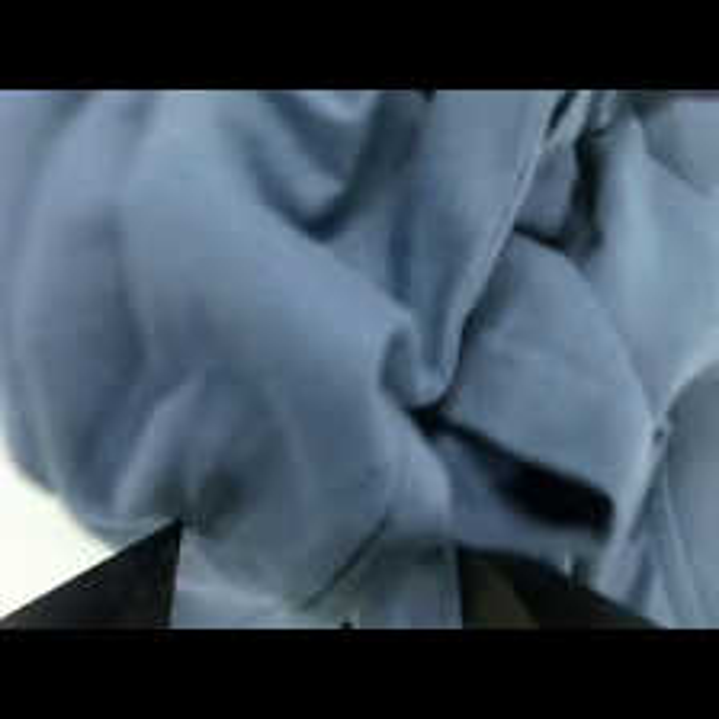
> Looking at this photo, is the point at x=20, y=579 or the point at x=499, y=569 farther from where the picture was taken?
The point at x=20, y=579 is further away.
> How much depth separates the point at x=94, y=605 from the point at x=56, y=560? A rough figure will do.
By about 11 centimeters.
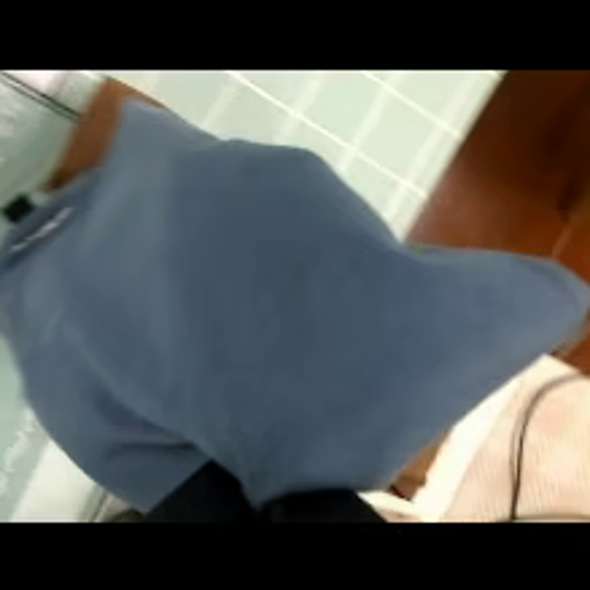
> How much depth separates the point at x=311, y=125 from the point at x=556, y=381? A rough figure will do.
By about 8 centimeters.
